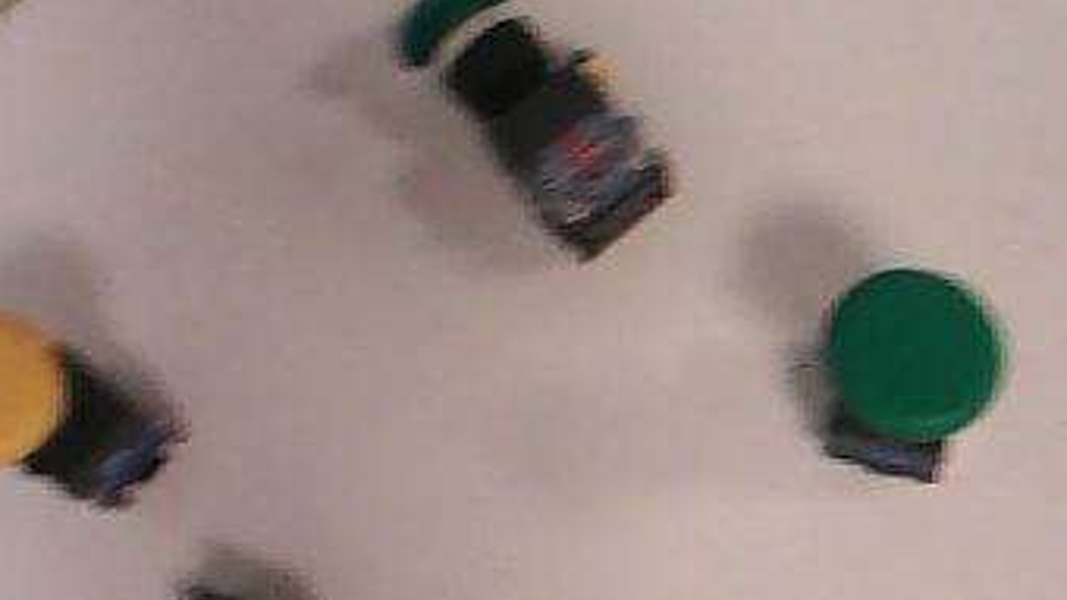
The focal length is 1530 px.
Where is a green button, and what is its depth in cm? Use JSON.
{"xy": [911, 343], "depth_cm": 33.1}
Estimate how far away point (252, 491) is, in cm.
42.5
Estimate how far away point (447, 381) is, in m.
0.423
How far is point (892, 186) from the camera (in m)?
0.414
